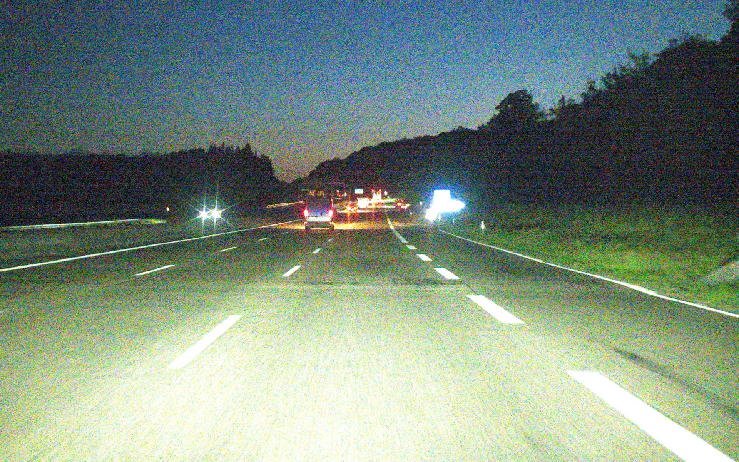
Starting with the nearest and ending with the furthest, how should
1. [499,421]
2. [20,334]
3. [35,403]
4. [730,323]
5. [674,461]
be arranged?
1. [674,461]
2. [499,421]
3. [35,403]
4. [20,334]
5. [730,323]

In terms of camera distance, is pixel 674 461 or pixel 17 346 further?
pixel 17 346

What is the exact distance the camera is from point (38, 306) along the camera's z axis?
21310 millimetres

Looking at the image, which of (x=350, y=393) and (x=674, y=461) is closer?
(x=674, y=461)

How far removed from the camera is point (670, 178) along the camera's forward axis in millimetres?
53055

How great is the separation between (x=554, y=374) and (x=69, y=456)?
5.66m

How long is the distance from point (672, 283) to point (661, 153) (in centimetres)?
2796

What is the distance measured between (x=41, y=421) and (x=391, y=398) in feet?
9.56

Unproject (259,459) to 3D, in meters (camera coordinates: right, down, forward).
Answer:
(-0.69, 1.48, 8.44)

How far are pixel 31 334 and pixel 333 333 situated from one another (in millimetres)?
3799

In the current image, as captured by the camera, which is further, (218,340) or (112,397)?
(218,340)

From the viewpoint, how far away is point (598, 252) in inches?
1502

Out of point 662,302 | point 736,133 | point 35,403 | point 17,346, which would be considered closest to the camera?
point 35,403

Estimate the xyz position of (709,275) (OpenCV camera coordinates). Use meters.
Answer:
(7.15, 1.02, 27.54)

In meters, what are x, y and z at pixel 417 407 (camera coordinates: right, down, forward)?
(0.41, 1.45, 10.64)

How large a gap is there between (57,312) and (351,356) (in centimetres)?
723

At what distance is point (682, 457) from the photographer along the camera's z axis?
8.50m

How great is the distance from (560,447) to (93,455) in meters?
3.07

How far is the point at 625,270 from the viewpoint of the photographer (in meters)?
31.6

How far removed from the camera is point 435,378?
40.7 ft

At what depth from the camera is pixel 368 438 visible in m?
9.22

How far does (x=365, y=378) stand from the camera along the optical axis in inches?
489

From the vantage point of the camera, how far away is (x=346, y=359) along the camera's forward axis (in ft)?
45.5
